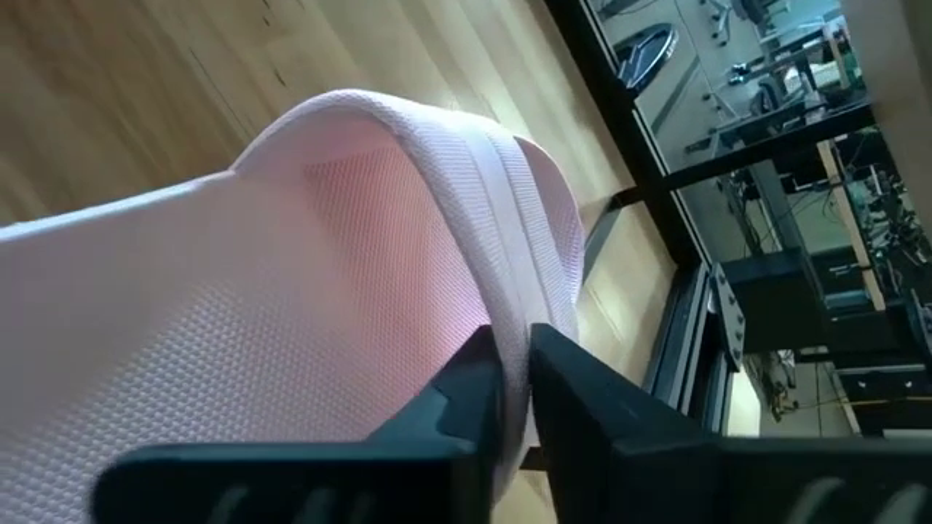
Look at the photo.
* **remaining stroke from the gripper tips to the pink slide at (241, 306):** 1.0 cm
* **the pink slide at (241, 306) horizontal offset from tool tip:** 6.9 cm left
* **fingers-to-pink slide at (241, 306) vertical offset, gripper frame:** 0.5 cm up
